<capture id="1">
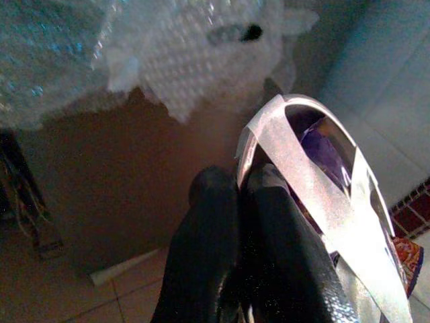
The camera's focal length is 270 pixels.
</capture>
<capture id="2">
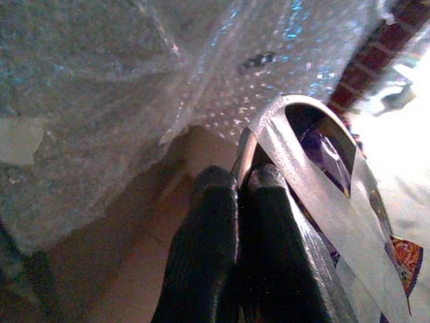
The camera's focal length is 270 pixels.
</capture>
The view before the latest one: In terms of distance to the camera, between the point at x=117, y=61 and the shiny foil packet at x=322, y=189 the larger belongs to the point at x=117, y=61.
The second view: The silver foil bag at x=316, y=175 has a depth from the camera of 12.5 cm.
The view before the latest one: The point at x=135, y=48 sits 24.5 cm from the camera.
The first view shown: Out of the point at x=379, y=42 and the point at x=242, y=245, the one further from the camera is the point at x=379, y=42.
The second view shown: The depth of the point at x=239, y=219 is 7.7 cm.
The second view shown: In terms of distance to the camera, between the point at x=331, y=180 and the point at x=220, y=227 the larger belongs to the point at x=331, y=180.
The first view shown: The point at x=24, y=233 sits 73.1 cm from the camera.
